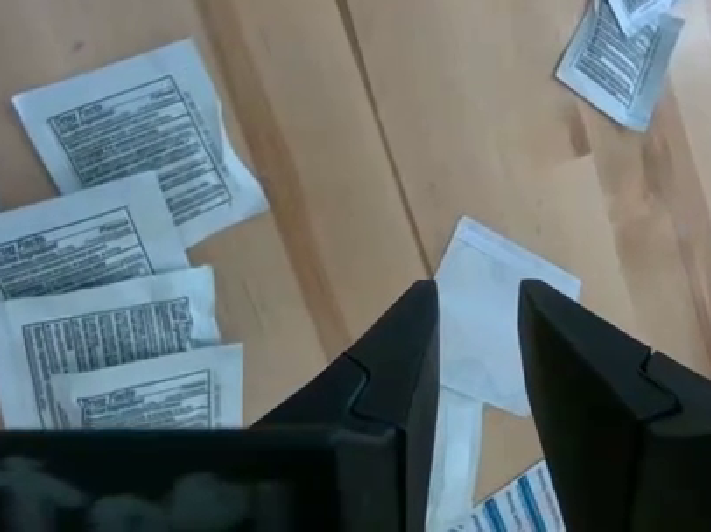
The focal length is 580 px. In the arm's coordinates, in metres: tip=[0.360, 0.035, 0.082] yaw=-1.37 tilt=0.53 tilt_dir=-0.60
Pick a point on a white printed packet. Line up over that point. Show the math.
White printed packet: at (121, 121)
Going straight down, the gripper lands at: (361, 271)
Offset right in the picture ~ -0.071 m
Offset up in the picture ~ 0.045 m
Picture right, in the arm's axes = (cos(yaw), sin(yaw)) = (cos(-1.37), sin(-1.37)) = (0.199, -0.980)
Picture up, in the arm's axes = (-sin(yaw), cos(yaw)) = (0.980, 0.199)
Move = offset right * picture right + offset up * picture up = -0.071 * (0.199, -0.980) + 0.045 * (0.980, 0.199) = (0.030, 0.079) m
New position = tip + move = (0.360, 0.035) + (0.030, 0.079) = (0.390, 0.114) m
Length of the move = sqrt(0.030**2 + 0.079**2) = 0.085 m
Already lined up (within 0.02 m)? 0.085 >= 0.02, so no
